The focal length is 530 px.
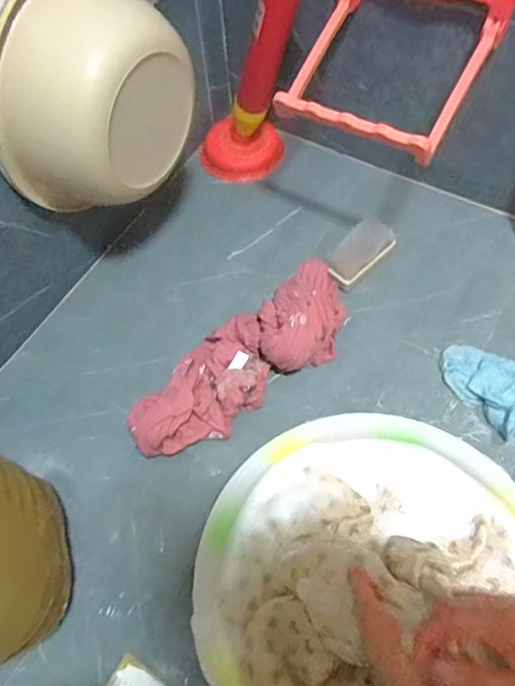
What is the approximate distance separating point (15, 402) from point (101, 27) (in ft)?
1.637

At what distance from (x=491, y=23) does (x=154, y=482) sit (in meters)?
0.716

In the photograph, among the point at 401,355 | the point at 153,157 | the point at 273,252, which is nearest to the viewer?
the point at 153,157

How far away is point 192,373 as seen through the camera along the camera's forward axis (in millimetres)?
723

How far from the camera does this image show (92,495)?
26.89 inches

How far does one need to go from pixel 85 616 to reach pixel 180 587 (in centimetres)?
11.4

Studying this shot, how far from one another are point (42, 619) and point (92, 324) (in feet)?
1.390

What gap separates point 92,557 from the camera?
643 mm

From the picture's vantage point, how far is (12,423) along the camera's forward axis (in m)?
0.740

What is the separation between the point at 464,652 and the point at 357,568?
0.420ft

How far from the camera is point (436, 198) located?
90.9cm

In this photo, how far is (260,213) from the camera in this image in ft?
3.000

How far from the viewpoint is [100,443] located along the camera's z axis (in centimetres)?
72.0

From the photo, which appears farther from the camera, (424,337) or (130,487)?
(424,337)

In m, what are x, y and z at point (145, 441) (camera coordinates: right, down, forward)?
(-0.147, 0.129, 0.687)

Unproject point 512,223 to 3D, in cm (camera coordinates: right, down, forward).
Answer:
(41.1, -19.1, 87.7)

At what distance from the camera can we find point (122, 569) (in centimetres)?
63.7

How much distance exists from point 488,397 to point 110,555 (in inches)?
20.70

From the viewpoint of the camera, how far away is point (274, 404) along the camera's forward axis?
73.7 cm

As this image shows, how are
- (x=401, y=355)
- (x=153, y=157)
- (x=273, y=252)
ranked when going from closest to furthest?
(x=153, y=157) → (x=401, y=355) → (x=273, y=252)

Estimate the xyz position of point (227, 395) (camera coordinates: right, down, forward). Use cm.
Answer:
(-4.0, 6.9, 69.5)

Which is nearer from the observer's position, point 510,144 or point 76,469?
point 76,469

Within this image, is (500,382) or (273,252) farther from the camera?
(273,252)
